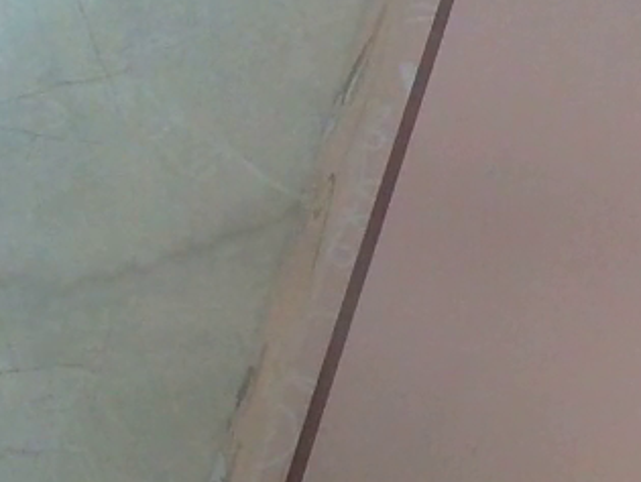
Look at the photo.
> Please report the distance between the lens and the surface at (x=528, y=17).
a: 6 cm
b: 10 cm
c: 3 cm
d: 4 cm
b
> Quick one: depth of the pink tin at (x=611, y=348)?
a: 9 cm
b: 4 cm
a
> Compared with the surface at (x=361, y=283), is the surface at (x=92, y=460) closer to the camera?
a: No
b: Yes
a
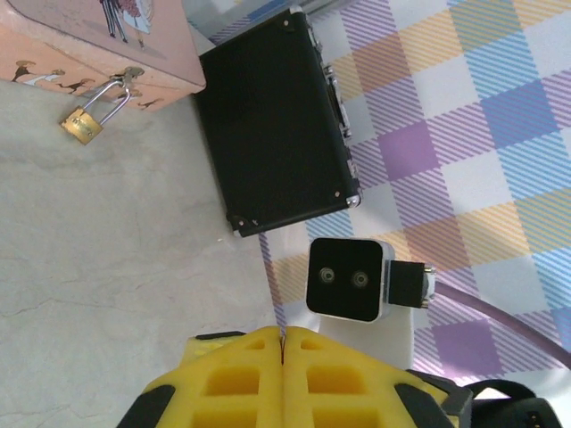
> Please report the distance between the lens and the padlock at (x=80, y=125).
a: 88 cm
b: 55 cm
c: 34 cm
c
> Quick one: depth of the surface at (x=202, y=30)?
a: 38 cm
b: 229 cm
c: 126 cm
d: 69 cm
d
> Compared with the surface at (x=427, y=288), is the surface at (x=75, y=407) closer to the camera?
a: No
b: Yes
a
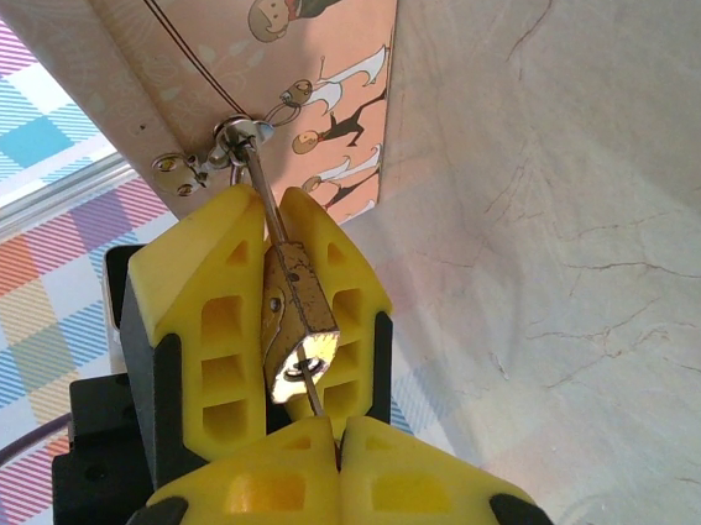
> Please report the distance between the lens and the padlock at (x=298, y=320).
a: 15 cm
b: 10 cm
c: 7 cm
b
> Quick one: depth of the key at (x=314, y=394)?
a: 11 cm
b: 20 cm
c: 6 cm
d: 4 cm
a
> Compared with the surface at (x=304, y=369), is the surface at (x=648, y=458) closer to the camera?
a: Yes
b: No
b
